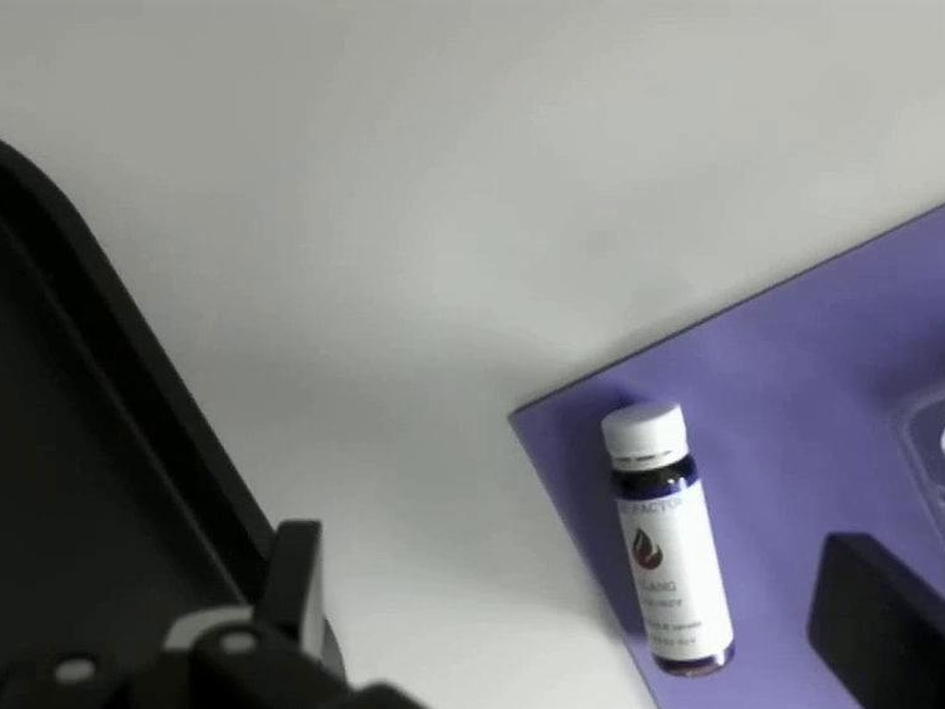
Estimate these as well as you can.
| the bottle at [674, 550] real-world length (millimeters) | 79 |
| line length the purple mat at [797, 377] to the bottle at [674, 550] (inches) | 2.3 |
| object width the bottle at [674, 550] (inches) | 0.9 |
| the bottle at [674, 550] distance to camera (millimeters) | 248 |
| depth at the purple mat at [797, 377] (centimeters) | 25.4 |
